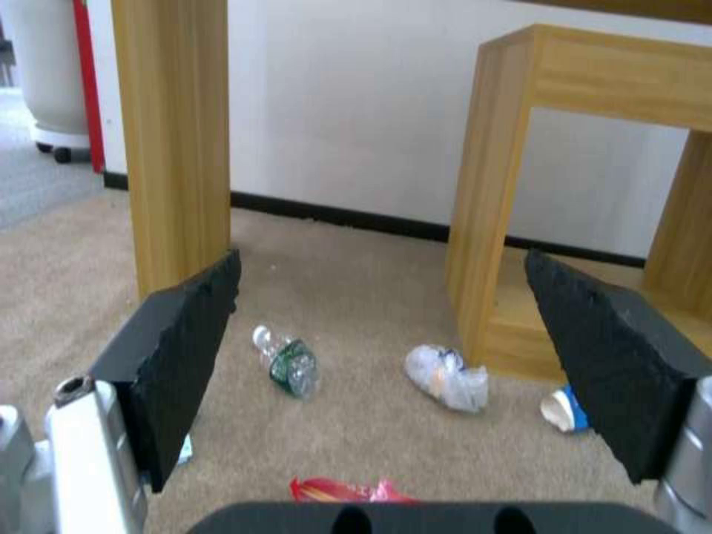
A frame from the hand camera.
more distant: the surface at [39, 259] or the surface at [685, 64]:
The surface at [39, 259].
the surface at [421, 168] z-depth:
1216 millimetres.
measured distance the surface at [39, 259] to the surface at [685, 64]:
1308 millimetres.
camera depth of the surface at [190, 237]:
836 millimetres.
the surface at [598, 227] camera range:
1220 millimetres.
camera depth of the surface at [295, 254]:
1059 millimetres.
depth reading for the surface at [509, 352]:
684 millimetres.
